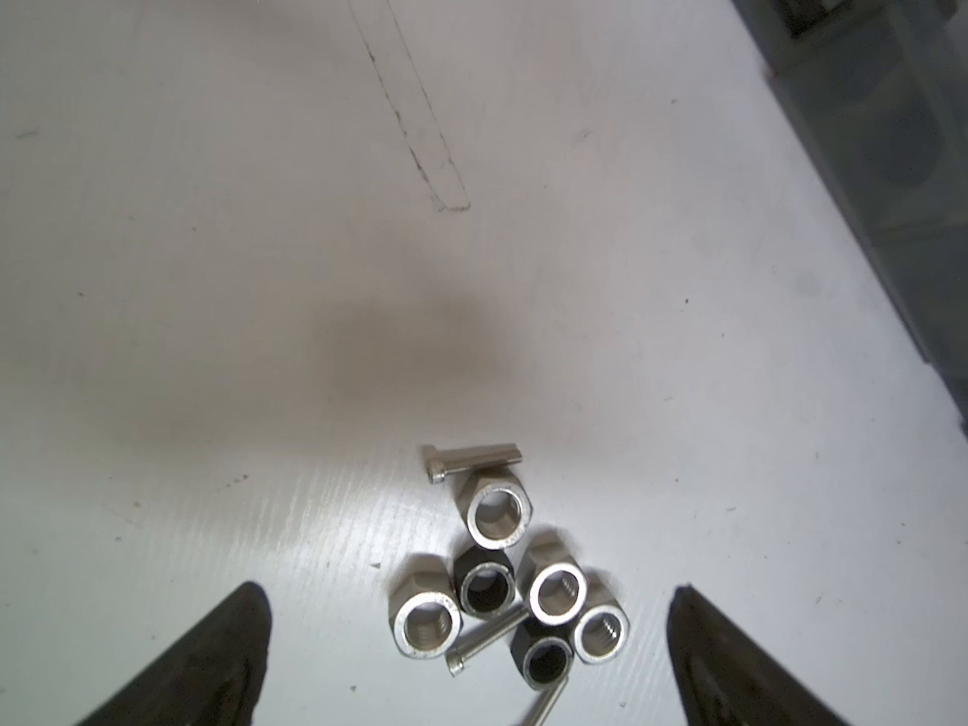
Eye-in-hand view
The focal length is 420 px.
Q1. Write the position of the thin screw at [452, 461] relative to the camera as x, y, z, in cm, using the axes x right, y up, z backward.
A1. [-0.6, -2.9, -14.9]

